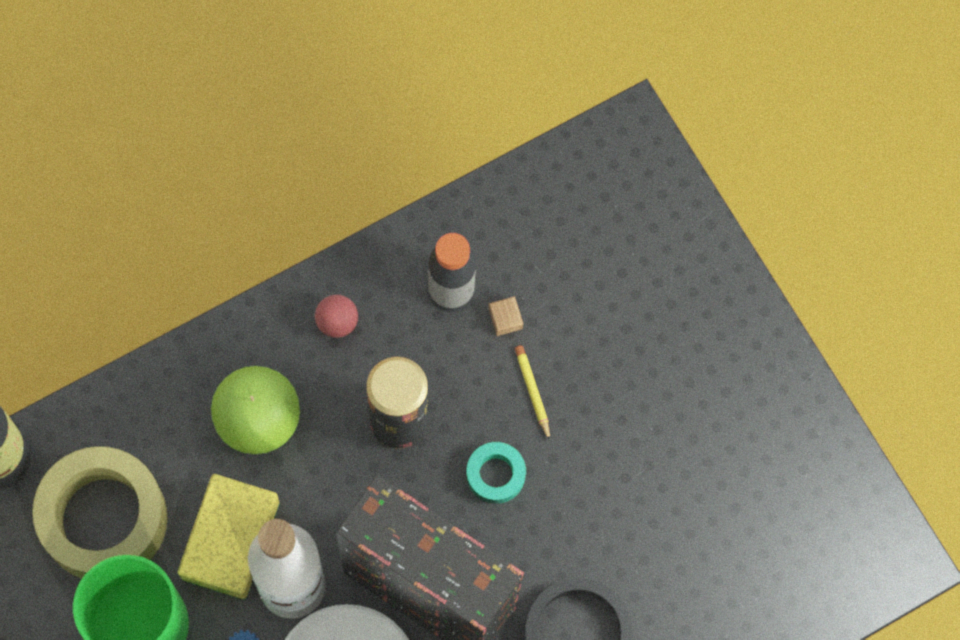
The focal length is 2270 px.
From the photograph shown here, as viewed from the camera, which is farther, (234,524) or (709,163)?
(709,163)

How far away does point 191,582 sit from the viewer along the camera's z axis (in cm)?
205.9

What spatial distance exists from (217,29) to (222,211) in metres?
0.25

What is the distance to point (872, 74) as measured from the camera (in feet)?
9.61

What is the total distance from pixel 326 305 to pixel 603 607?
37.8 cm

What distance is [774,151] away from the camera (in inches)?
114.06

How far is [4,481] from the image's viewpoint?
2.06 metres

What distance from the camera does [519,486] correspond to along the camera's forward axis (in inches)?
81.91

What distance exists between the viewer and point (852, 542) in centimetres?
209.2

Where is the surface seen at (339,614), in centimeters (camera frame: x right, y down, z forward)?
(-12.6, 26.5, 203.9)

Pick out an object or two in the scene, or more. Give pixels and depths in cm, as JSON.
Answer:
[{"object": "can", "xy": [397, 402], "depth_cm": 198.2}]

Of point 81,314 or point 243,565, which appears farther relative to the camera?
point 81,314

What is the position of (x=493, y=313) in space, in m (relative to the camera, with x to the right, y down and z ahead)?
(0.013, -0.006, 2.128)

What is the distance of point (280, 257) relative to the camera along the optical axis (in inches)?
111.87

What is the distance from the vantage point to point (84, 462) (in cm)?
204.8

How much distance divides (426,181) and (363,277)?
735 millimetres

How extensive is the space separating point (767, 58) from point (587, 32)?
0.772 ft

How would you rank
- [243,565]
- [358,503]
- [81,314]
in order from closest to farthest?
[358,503], [243,565], [81,314]
